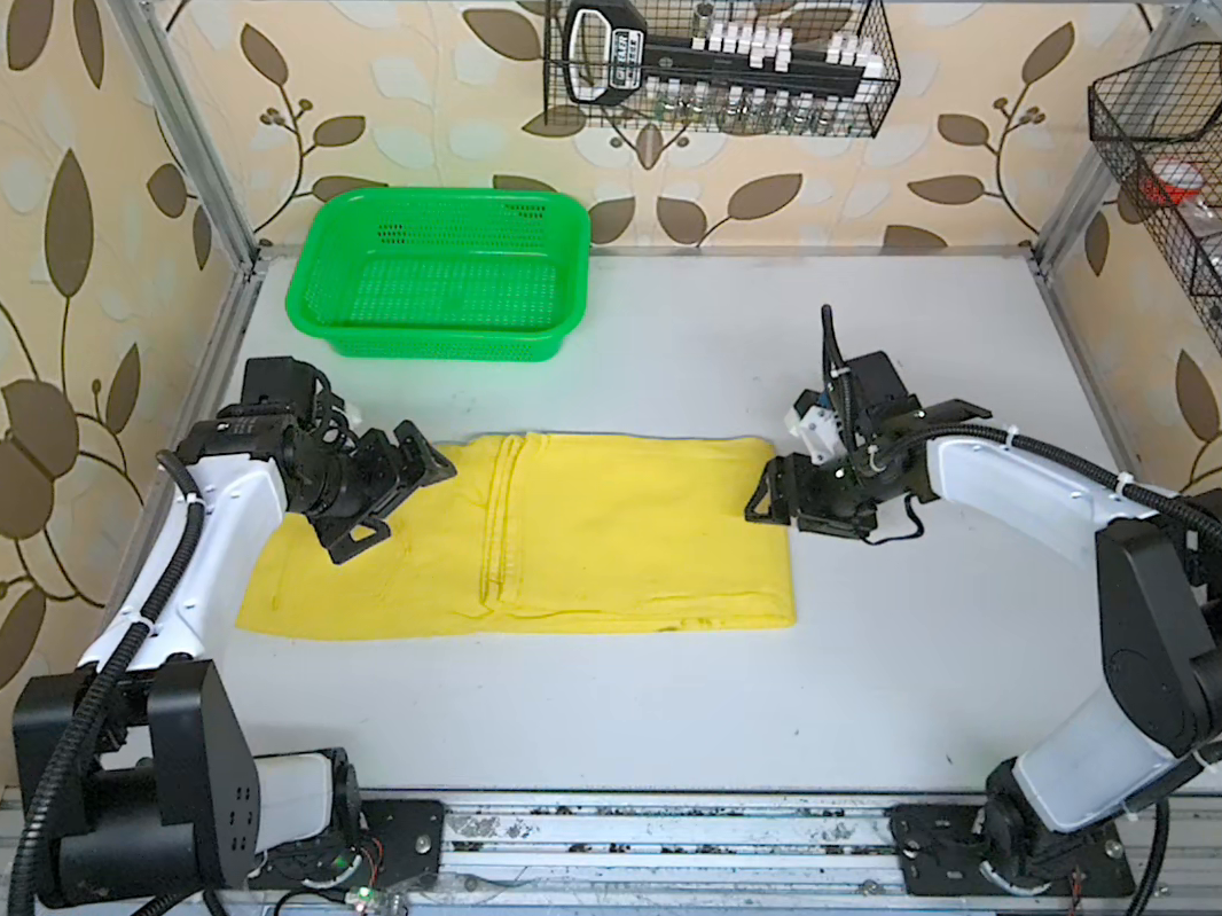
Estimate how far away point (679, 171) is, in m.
1.152
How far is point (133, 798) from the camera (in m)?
0.433
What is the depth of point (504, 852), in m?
0.766
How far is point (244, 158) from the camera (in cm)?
114.4
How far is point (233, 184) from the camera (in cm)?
118.1
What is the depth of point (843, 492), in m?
0.796
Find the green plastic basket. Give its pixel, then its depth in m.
(386, 272), 1.205 m
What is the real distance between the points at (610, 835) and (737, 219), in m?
0.801
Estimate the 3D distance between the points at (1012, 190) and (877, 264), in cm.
20.5
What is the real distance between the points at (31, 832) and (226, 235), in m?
0.962
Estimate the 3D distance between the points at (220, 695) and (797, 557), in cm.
64.6
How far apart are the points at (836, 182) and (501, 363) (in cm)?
52.6
